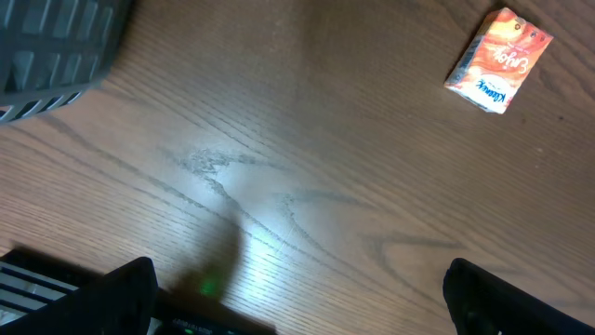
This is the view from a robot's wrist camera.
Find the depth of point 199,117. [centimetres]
29.2cm
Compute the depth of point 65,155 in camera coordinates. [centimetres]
29.9cm
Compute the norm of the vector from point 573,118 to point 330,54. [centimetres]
25.5cm
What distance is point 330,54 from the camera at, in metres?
0.279m
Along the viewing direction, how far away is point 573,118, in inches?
11.9in
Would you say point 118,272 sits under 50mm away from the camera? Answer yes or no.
No
